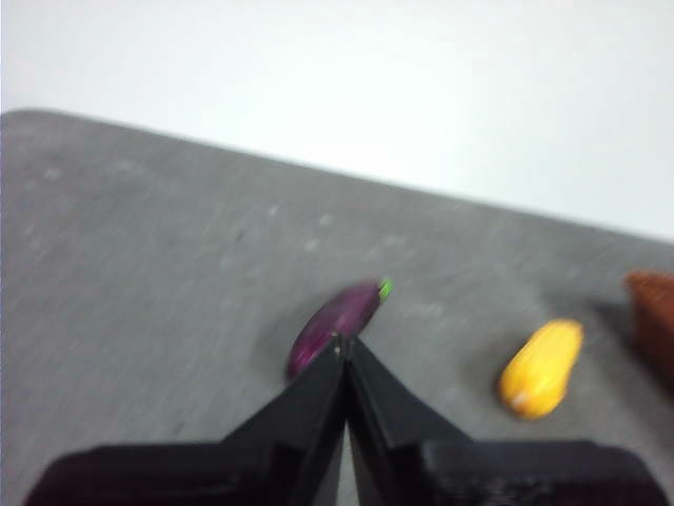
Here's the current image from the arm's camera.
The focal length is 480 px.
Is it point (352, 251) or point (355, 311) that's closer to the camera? Point (355, 311)
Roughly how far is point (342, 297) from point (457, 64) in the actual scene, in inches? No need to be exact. About 18 inches
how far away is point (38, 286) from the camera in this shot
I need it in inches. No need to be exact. About 14 inches
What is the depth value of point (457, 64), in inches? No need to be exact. About 27 inches
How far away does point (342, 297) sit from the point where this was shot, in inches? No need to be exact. About 15 inches
